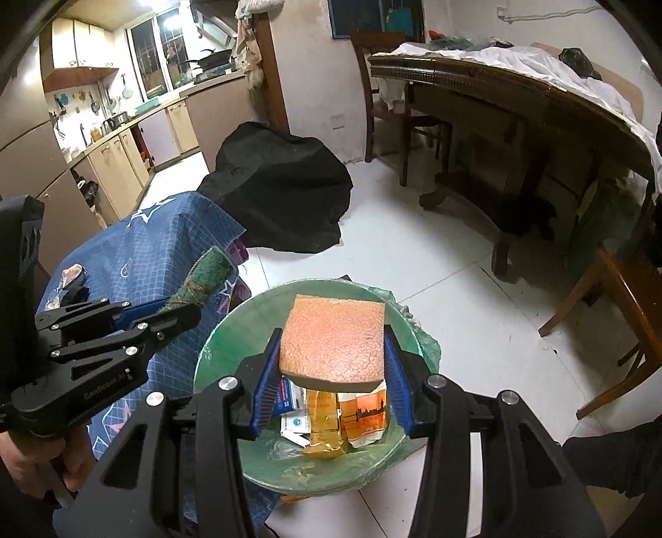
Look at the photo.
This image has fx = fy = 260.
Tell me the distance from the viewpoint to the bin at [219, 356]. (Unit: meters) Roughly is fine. 0.27
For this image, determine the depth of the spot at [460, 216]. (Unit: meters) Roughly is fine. 1.12
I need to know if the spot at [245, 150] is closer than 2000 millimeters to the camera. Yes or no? Yes.
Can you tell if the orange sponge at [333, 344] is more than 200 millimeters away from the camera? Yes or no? No.
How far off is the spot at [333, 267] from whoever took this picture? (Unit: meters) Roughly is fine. 0.99
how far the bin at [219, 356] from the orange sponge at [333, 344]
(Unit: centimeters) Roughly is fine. 23
